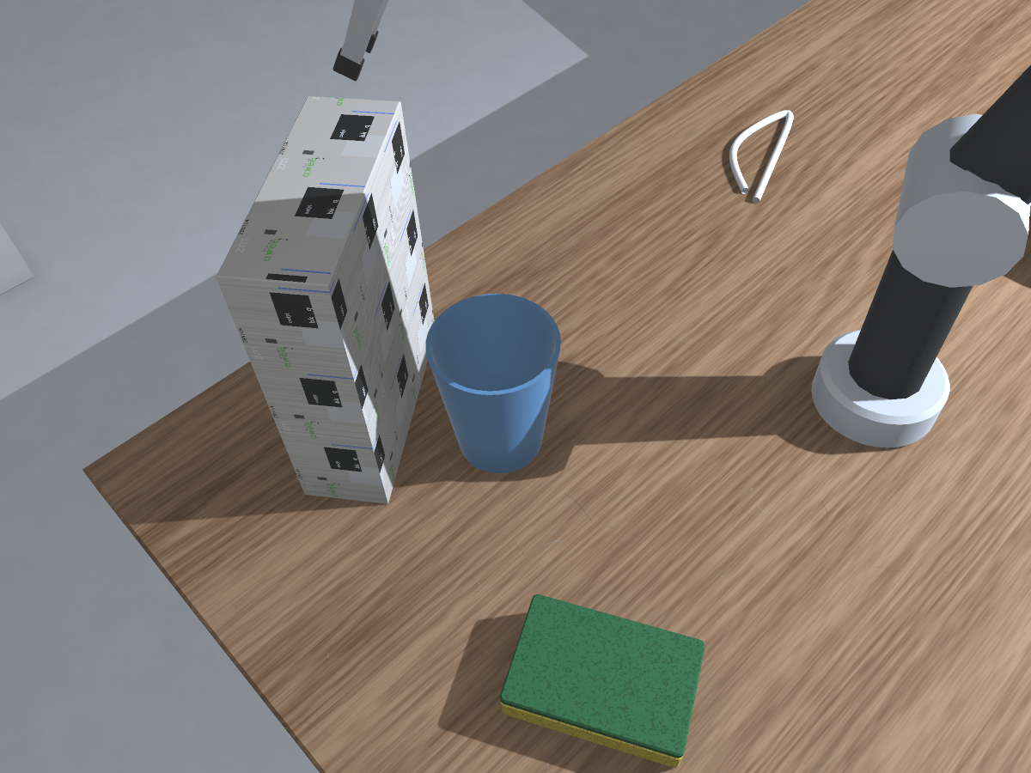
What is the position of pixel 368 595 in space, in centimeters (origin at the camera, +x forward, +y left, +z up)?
(56.3, 9.3, -13.3)

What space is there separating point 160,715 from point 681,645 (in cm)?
104.3

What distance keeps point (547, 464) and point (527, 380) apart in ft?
0.20

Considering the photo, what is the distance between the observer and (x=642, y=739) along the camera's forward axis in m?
0.48

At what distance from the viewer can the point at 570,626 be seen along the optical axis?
1.707 feet

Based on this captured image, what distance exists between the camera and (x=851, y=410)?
60.3 centimetres

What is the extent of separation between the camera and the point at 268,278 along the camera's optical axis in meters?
0.45

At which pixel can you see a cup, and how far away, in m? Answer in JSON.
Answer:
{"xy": [496, 361], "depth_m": 0.619}

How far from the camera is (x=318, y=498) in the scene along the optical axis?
2.001 feet

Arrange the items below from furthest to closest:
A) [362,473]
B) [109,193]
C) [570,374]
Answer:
[109,193] > [570,374] > [362,473]

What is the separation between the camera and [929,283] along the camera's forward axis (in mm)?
521

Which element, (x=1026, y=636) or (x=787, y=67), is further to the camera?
(x=787, y=67)

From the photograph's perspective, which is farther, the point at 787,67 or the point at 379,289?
the point at 787,67

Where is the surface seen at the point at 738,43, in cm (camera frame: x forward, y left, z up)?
(235.8, -59.1, 91.1)

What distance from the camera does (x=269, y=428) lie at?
64.9cm

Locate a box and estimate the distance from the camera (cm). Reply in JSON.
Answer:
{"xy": [336, 295], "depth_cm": 45.7}

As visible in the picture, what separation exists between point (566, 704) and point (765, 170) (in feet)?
1.73

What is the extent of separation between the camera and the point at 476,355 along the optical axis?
24.06 inches

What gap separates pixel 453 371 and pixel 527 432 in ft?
0.22
